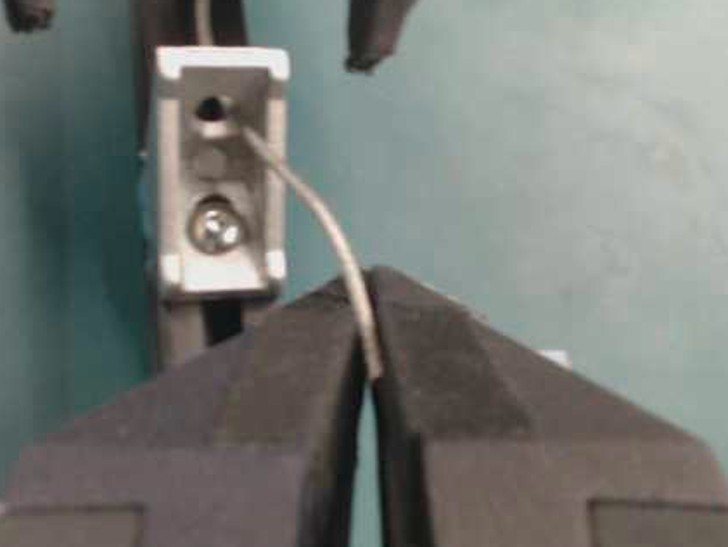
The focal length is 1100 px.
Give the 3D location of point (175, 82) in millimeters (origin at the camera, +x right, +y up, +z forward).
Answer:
(-27, 27, 157)

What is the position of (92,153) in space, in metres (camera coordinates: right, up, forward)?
(-0.054, 0.024, 0.219)

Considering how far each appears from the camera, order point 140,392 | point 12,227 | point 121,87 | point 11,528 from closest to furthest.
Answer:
1. point 11,528
2. point 140,392
3. point 12,227
4. point 121,87

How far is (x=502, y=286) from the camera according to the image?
0.225 meters

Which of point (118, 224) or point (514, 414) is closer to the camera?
point (514, 414)

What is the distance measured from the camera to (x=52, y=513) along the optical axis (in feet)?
0.293

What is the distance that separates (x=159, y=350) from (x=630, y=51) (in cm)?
17.5

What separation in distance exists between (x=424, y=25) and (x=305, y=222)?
2.50 inches

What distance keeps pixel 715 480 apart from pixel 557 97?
6.78 inches

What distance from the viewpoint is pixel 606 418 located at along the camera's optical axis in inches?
3.99

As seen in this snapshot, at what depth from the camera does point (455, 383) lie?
0.369 feet

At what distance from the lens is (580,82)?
0.844 ft

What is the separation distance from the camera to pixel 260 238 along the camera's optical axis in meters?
0.172

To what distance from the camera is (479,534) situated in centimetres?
8.2

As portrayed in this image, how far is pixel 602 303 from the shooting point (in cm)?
22.8

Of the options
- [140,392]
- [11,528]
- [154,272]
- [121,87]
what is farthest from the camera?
[121,87]

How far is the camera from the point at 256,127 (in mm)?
170

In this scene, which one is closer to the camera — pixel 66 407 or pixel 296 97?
pixel 66 407

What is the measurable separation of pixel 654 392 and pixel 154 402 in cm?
13.6

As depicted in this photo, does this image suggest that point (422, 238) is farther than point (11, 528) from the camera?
Yes

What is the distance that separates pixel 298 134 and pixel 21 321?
2.76 inches

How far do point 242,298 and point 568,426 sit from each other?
8.2cm

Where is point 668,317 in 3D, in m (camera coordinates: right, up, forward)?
(0.063, -0.009, 0.230)
